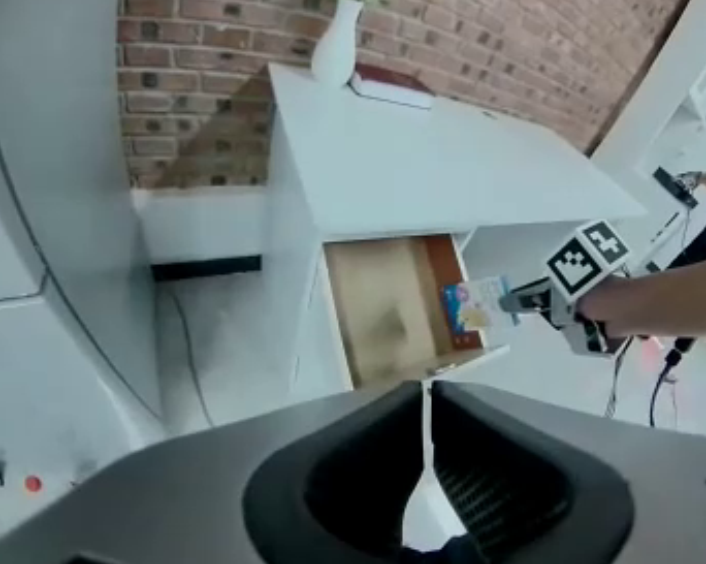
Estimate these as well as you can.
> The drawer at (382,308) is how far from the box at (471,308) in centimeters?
20.8
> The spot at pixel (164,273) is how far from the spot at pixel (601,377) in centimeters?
213.1
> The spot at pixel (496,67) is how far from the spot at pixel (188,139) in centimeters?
111.4
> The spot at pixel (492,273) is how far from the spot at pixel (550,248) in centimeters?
32.3
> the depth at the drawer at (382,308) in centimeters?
66.6
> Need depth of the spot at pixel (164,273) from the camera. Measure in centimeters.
115.7
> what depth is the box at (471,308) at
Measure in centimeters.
51.2
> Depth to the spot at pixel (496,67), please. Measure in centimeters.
93.3
